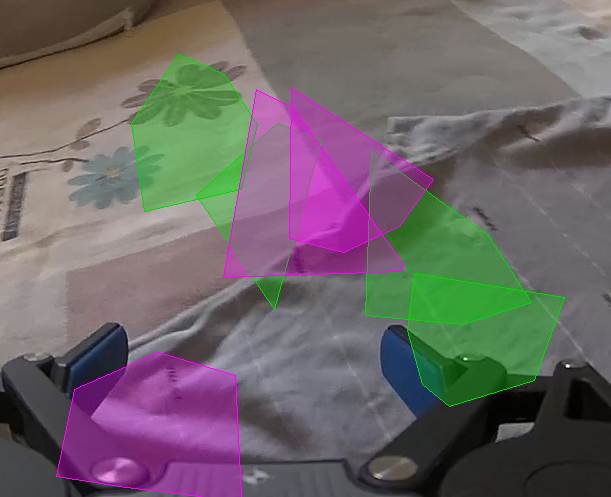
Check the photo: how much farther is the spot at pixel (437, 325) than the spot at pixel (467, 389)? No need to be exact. The spot at pixel (437, 325) sits 13 cm further back.
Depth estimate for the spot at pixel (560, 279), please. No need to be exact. The depth is 23 cm.
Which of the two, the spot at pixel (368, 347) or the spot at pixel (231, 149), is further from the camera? The spot at pixel (231, 149) is further.
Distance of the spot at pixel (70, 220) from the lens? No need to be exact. Roughly 29 cm from the viewpoint.
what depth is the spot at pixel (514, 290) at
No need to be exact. 23 cm, roughly.
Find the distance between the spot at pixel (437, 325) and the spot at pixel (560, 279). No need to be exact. Straight line: 8 cm.
